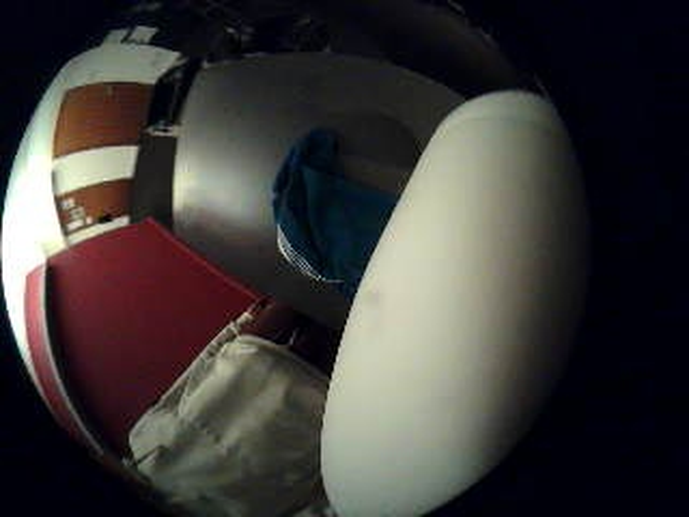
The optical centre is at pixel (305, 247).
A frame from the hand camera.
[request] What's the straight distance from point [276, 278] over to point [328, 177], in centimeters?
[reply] Best guess: 29.9 centimeters.
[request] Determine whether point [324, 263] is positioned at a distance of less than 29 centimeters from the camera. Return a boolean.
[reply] false
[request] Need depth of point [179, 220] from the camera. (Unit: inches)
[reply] About 21.7 inches from the camera.
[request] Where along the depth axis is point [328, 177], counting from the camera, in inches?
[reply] Estimated at 12.0 inches.
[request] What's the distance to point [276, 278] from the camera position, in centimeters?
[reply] Maybe 46.0 centimeters.
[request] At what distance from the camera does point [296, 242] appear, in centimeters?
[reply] 33.3 centimeters, roughly.
